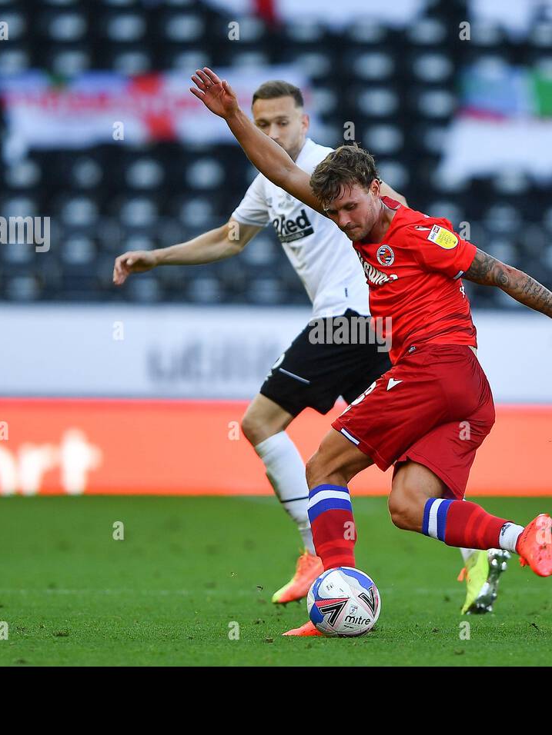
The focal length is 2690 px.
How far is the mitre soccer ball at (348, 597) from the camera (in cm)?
961.7
